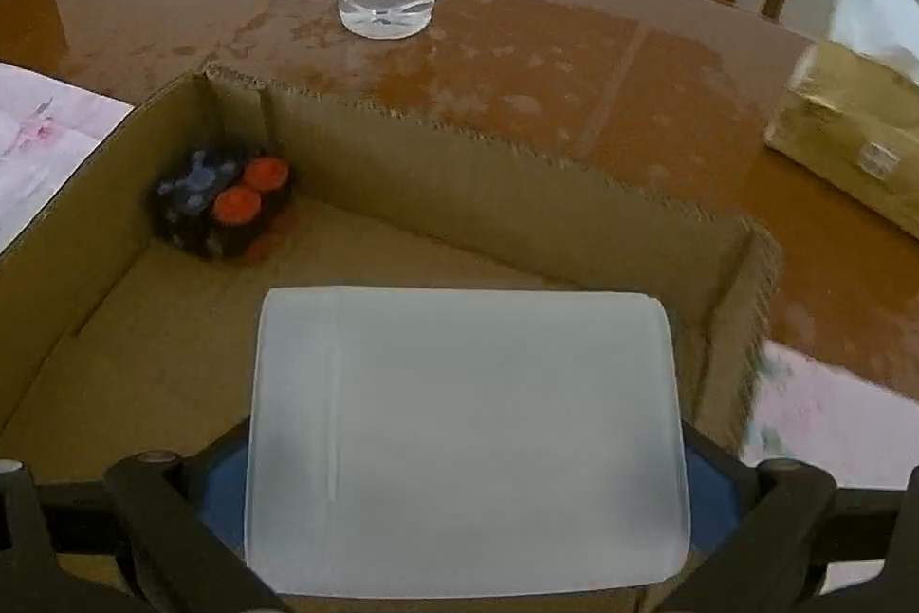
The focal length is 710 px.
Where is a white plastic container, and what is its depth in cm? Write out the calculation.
Pixel: (441, 442)
Edges: (465, 596), (471, 291)
Size in the image = sqrt((471 - 465)**2 + (596 - 291)**2) = 305 px
True size ~ 5.3 cm
Depth = focal length * true size / size in the image = 710 * 5.3 / 305 = 12.3 cm
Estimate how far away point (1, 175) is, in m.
0.328
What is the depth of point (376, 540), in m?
0.110
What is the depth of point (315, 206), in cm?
31.3
